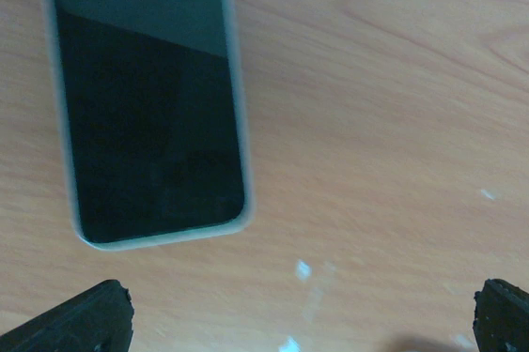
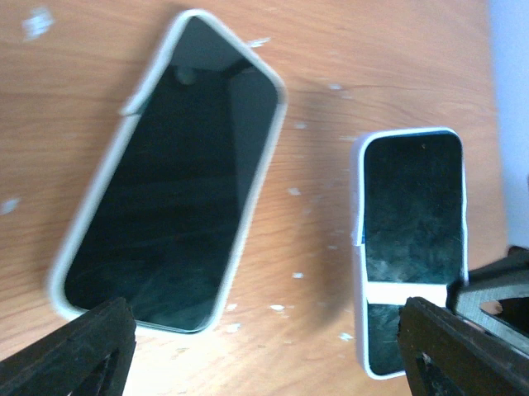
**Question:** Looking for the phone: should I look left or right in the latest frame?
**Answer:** right

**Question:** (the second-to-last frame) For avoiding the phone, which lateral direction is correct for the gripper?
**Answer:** right

